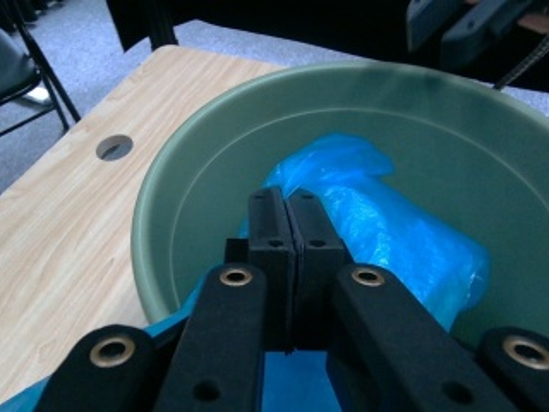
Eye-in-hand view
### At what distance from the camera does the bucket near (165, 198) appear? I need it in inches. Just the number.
7.4

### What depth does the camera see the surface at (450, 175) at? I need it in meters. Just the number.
0.249

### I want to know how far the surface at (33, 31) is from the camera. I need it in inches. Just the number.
74.5

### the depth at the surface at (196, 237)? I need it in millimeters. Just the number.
217

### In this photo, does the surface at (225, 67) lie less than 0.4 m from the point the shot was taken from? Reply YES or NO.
NO.

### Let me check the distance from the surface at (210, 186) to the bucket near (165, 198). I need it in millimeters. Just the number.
45

